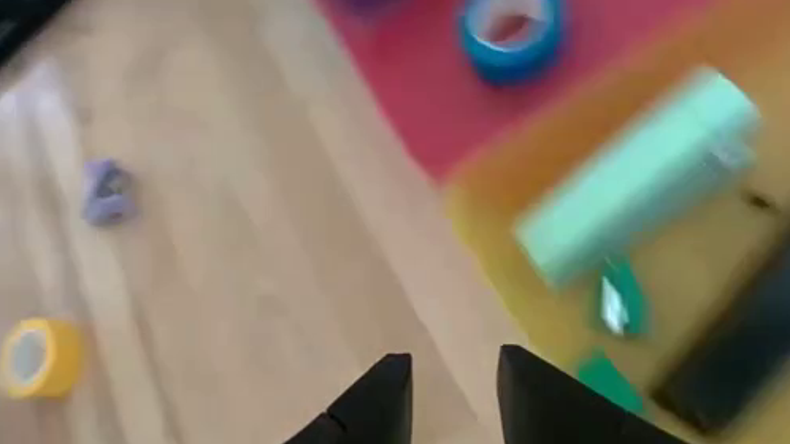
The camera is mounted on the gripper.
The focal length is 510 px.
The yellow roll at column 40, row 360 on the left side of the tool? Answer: Yes.
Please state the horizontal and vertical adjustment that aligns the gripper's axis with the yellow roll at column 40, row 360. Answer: 29.2 cm left and 14.1 cm down.
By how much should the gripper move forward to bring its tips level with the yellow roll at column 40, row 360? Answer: 24.7 cm.
